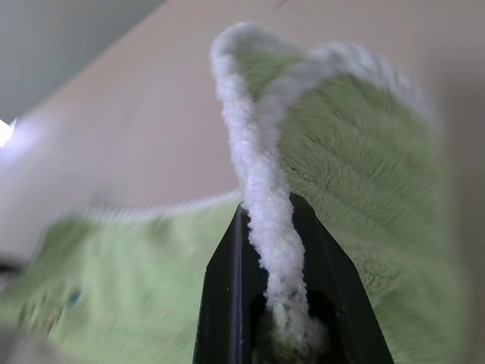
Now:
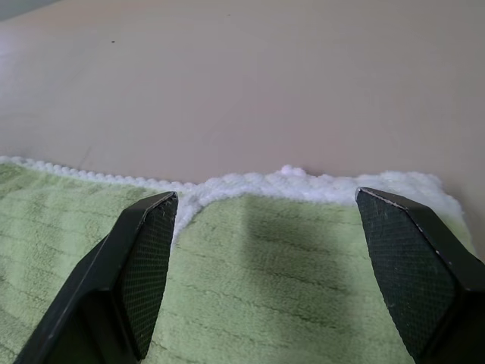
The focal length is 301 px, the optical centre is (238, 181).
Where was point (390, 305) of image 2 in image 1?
on the gripper
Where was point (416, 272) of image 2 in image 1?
on the gripper
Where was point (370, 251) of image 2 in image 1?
on the gripper
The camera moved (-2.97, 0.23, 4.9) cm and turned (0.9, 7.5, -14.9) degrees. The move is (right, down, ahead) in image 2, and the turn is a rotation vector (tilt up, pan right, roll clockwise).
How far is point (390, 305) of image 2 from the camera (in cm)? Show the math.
Match in image 1: it moves with the camera, so can't triangulate
Depth by eye ≈ 7.8 cm
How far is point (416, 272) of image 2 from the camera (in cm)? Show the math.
Match in image 1: it moves with the camera, so can't triangulate
Depth by eye ≈ 6.7 cm
